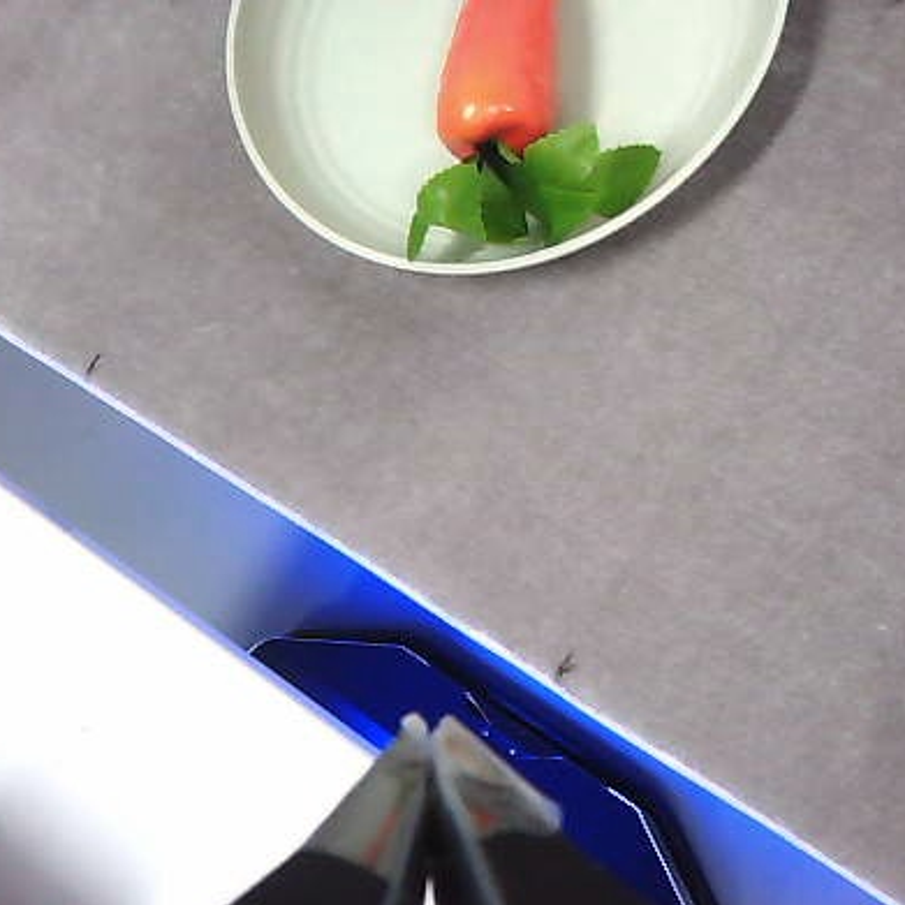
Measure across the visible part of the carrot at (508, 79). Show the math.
True size ≈ 3.9 cm
Opposite edges: (440, 79), (556, 79)
Apparent size = 556 − 440 = 116 px
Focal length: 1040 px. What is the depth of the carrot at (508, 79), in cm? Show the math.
Distance from the camera = focal length × true size / apparent size = 1040 × 3.9 / 116 = 35.0 cm
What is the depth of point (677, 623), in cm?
33.4
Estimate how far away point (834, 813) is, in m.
0.312
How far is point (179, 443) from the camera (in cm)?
39.5
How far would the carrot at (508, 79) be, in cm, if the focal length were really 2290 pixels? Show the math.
Distance from the camera = focal length × true size / apparent size = 2290 × 3.9 / 116 = 77.0 cm
